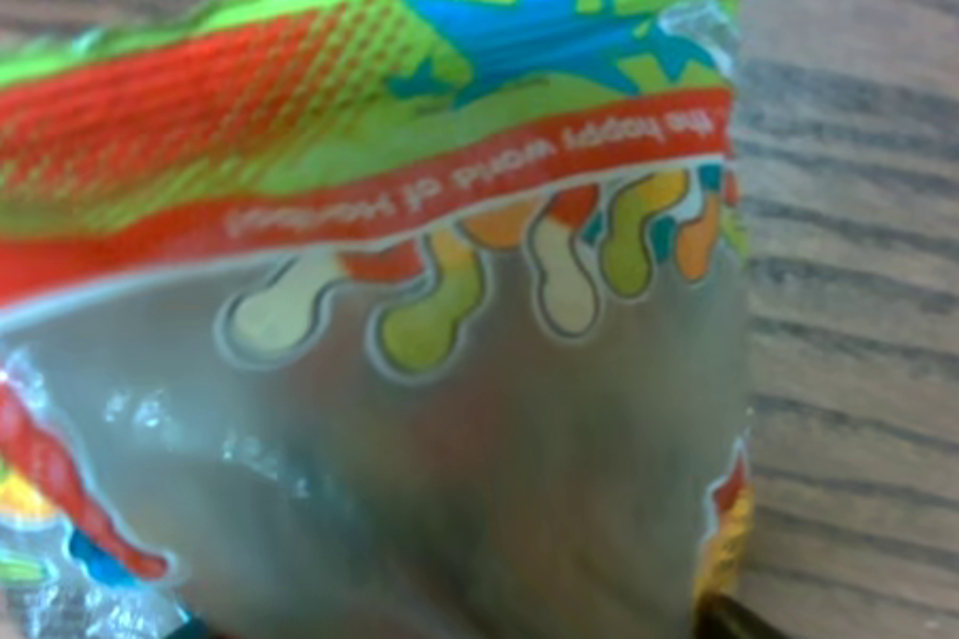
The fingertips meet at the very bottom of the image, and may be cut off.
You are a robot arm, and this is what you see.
<question>In the approach direction, what's the distance between the fingertips and the packet at [271, 267], in cm?</question>
<answer>about 1.1 cm</answer>
<question>am i left of the packet at [271, 267]
(yes/no)</question>
<answer>no</answer>
<question>Wrist camera view: which way, up or down, to aim the gripper at the packet at [271, 267]?</question>
<answer>up</answer>
